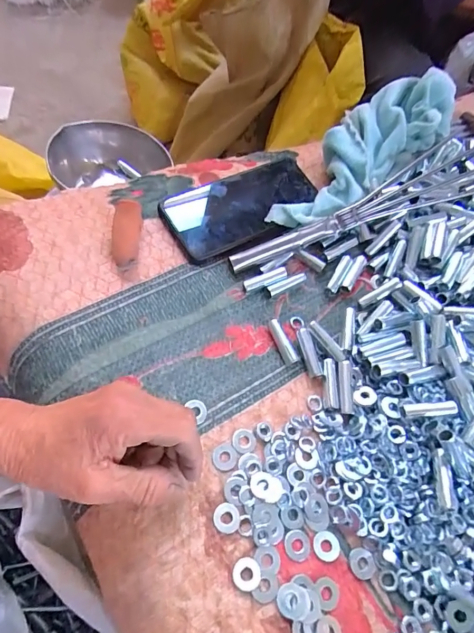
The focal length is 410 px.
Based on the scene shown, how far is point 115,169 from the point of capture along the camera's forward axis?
52.0 cm

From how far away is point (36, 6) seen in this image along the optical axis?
1128 mm

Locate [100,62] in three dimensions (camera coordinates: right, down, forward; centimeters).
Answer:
(-36.0, -66.9, 107.2)

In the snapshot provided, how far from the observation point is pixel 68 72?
110.4cm

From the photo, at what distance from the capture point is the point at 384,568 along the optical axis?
28.6 centimetres

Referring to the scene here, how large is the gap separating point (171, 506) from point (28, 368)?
15.4cm

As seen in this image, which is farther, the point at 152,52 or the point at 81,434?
the point at 152,52

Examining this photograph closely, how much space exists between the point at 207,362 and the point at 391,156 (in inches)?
11.79

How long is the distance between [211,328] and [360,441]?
150 mm

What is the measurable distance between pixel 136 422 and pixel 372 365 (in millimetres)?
202

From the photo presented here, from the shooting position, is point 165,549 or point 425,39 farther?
point 425,39

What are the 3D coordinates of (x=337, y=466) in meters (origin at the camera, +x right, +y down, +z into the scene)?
(0.077, 0.114, 0.310)

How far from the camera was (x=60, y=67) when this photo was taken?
1100mm

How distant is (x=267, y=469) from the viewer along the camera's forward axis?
0.301m

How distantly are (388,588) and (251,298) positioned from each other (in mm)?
242

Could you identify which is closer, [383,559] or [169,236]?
[383,559]

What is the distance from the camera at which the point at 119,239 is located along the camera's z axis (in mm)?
364

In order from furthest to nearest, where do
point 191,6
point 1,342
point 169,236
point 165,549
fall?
point 191,6 → point 169,236 → point 1,342 → point 165,549

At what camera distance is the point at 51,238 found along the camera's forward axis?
364 millimetres

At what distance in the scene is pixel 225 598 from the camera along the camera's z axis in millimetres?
261

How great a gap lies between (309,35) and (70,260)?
596mm

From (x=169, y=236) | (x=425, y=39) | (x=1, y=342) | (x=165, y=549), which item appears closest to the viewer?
(x=165, y=549)

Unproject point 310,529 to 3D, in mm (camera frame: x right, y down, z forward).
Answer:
(52, 152, 291)
